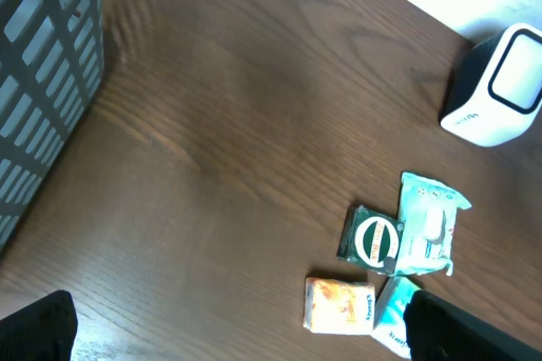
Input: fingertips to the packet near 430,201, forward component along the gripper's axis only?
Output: 29.1 centimetres
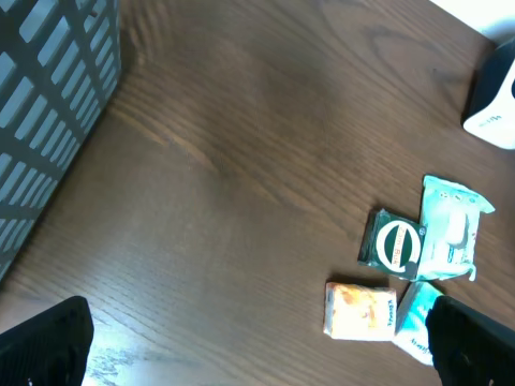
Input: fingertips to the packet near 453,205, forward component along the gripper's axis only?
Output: 29.1 centimetres
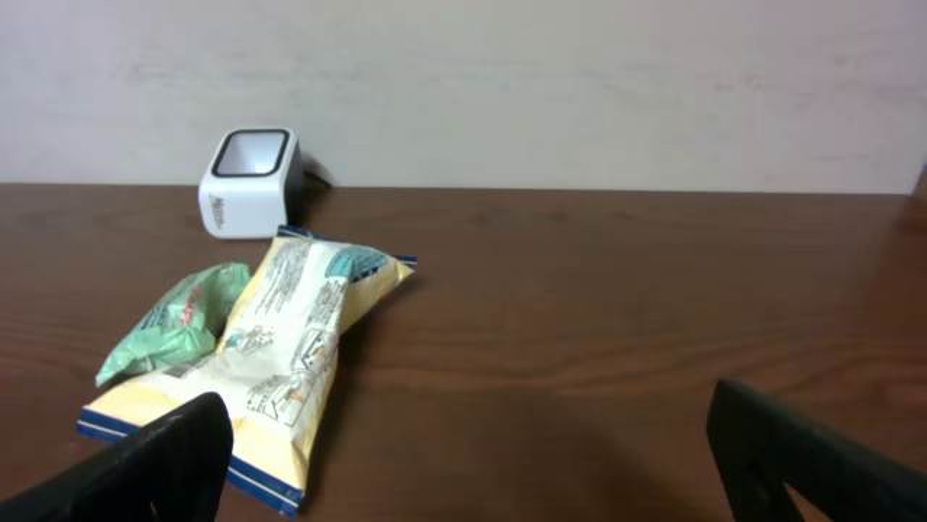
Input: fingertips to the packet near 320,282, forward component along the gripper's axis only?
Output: 21.9 centimetres
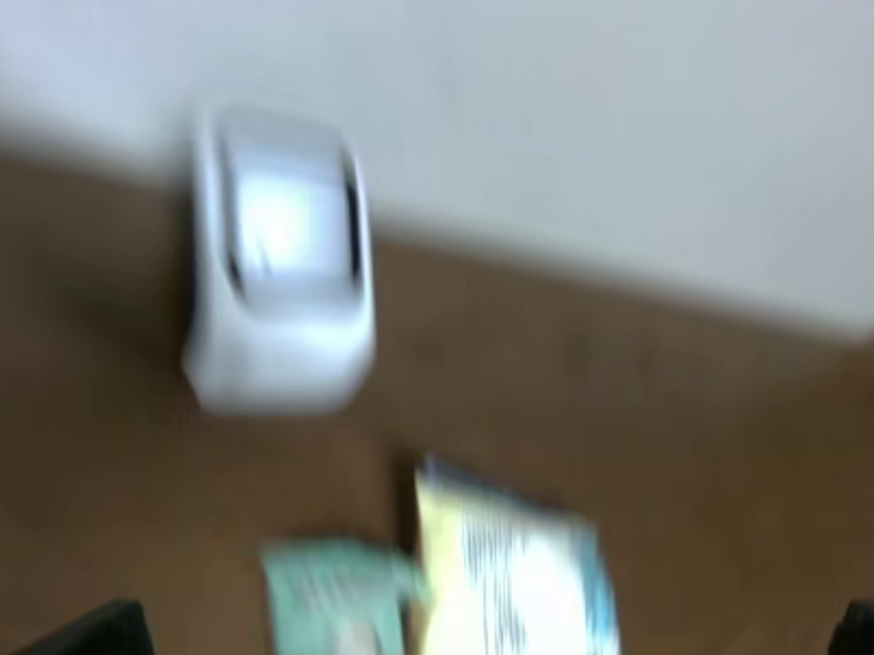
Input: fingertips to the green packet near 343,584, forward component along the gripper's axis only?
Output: 18.2 centimetres
